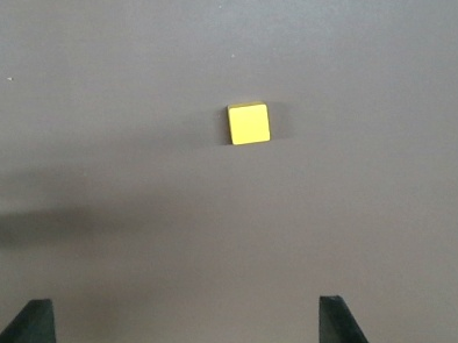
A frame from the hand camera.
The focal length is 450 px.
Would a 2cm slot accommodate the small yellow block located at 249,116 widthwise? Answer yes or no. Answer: No.
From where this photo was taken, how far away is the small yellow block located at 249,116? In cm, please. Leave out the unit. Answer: 61.1
